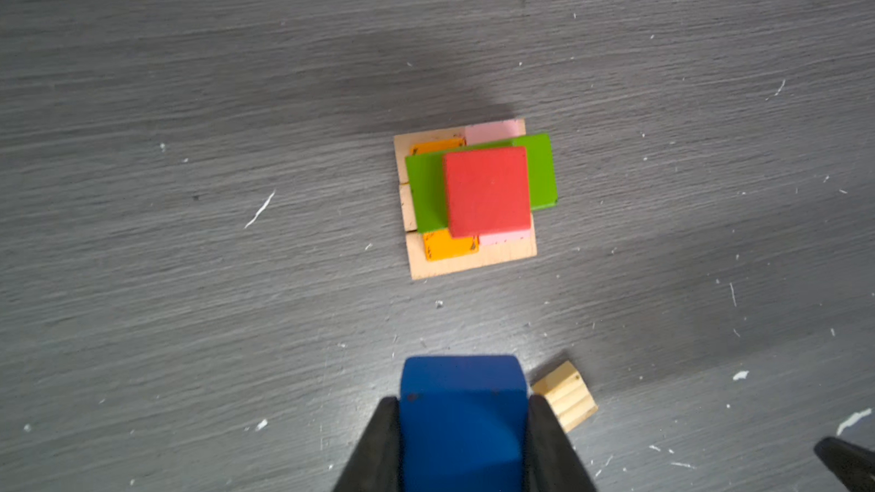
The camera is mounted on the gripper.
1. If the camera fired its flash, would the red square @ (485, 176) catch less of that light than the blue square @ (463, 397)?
Yes
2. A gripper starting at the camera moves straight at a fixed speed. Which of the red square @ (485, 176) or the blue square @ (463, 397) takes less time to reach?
The blue square
